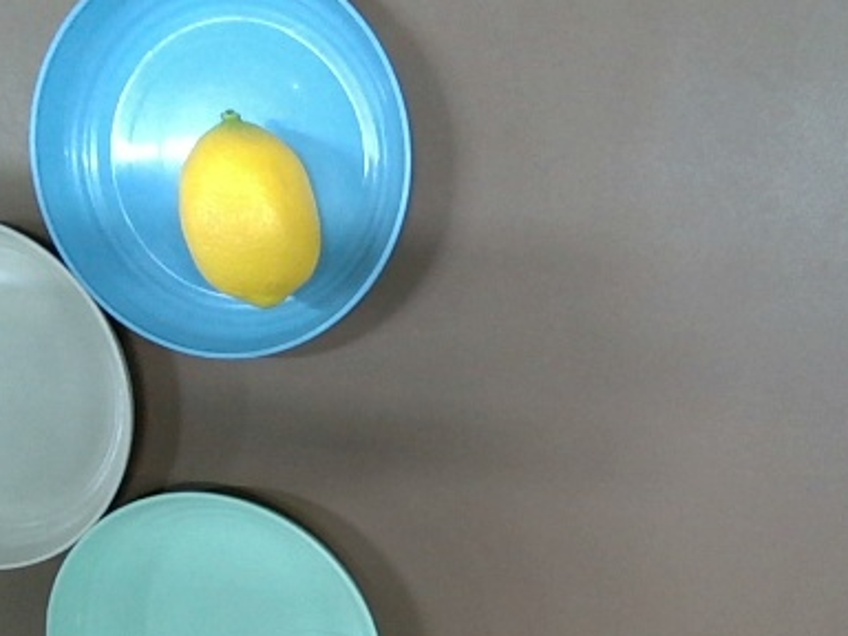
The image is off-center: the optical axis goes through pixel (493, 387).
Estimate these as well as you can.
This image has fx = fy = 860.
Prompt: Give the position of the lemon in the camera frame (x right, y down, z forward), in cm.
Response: -10.8, -7.5, 38.0

